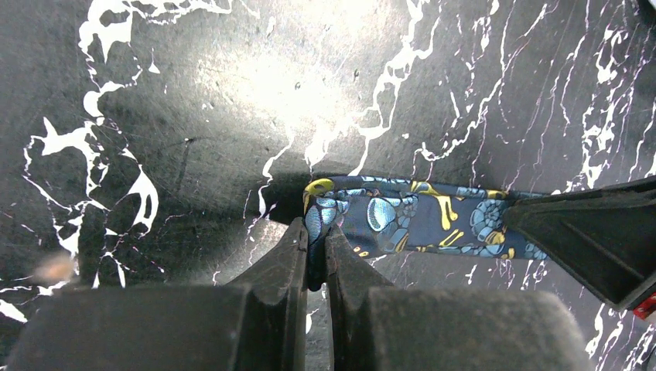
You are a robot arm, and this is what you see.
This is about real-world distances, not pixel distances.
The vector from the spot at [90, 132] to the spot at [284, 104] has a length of 3.4in.
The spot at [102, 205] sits 5.7in from the camera.
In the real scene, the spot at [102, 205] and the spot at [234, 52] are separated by 3.5in, point to point.
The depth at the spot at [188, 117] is 6.0in.
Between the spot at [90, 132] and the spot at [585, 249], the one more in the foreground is the spot at [90, 132].
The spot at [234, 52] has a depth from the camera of 6.1in.
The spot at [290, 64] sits 6.5in from the camera.
